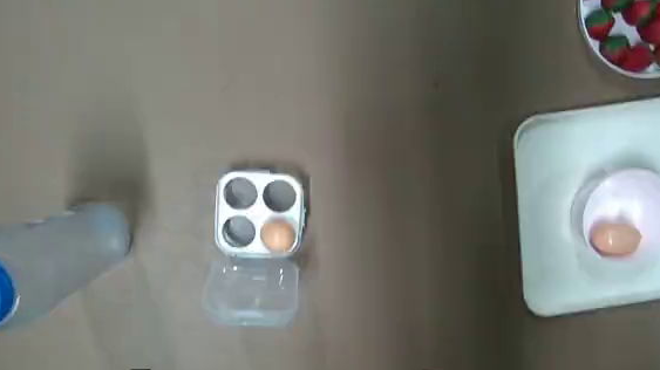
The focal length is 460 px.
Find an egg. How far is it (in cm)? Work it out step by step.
Position in the image: (614, 237)
Edges: (615, 221), (615, 257)
Size in the image = 257 - 221 = 36 px
True size ~ 4.5 cm
Distance = focal length * true size / size in the image = 460 * 4.5 / 36 = 57.5 cm
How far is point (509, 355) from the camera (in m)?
0.625
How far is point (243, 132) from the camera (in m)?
0.564
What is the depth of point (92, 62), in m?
0.542
